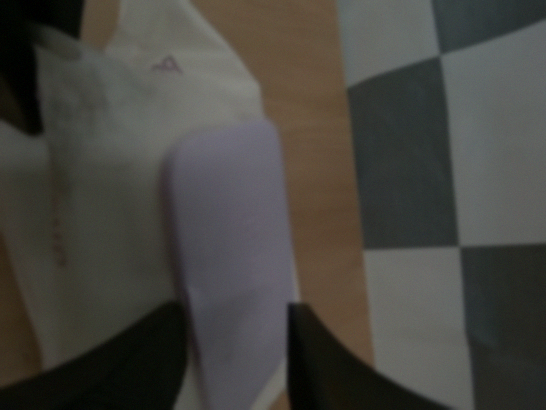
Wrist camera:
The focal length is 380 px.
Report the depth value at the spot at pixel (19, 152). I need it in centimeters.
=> 12.0 centimetres
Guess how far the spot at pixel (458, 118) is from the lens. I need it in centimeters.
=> 29.8 centimetres
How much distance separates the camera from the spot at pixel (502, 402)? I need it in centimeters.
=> 26.3 centimetres
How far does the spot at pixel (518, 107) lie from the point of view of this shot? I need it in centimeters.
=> 26.2 centimetres
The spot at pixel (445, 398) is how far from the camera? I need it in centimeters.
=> 30.1 centimetres
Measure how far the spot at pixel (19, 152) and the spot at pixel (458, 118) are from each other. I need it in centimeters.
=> 29.2 centimetres
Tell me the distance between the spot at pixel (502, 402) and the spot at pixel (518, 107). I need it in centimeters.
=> 20.9 centimetres
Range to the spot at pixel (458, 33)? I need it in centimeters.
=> 29.5 centimetres
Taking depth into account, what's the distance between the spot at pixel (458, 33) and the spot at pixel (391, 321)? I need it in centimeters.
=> 24.6 centimetres
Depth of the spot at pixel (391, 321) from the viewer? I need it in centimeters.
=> 33.7 centimetres
